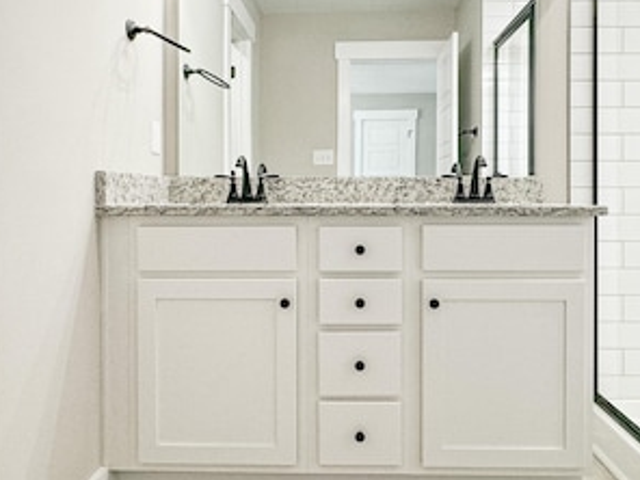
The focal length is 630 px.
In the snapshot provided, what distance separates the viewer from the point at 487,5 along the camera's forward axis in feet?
7.53

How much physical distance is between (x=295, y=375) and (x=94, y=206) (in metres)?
0.74

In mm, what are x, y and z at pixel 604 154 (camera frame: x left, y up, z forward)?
(-1079, 328, 2352)

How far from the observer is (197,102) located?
2.34 m

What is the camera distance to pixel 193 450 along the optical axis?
1.83 m

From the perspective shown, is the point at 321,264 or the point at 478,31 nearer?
the point at 321,264

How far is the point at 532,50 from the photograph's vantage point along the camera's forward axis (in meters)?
2.32

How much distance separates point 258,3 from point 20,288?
1.50m

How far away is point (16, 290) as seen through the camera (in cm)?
134

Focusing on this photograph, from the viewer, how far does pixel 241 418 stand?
1826 millimetres

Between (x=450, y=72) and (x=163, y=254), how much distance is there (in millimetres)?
1251

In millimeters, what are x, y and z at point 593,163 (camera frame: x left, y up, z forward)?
(-1039, 295, 2357)

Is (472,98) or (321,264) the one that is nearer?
(321,264)

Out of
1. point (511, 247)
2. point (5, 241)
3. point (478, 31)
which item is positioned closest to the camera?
point (5, 241)

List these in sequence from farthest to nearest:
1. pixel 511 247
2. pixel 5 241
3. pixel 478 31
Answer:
pixel 478 31
pixel 511 247
pixel 5 241

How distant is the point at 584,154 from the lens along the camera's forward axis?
2354 millimetres

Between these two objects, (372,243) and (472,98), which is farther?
(472,98)

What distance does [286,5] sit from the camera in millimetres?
2374

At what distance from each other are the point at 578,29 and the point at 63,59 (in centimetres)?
183

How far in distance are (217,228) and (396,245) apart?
0.51 meters

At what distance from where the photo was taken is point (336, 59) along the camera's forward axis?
238cm

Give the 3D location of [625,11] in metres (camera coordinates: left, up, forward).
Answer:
(-1.15, 0.86, 2.30)

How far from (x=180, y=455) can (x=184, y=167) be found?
1023 mm
